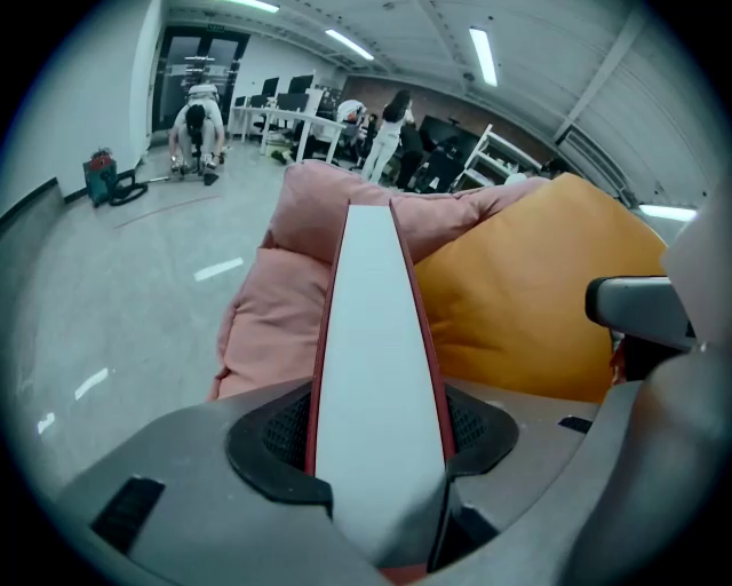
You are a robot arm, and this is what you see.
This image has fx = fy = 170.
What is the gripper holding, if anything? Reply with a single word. Box
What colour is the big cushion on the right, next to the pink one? Mustard yellow or orange
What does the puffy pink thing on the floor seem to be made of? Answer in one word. Fabric
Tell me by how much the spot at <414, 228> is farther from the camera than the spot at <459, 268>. 5.1 cm.
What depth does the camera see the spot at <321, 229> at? 26.8 cm.
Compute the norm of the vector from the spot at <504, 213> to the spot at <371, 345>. 34.3 cm.
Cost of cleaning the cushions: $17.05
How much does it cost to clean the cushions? Cleaning the cushions costs $17.05.
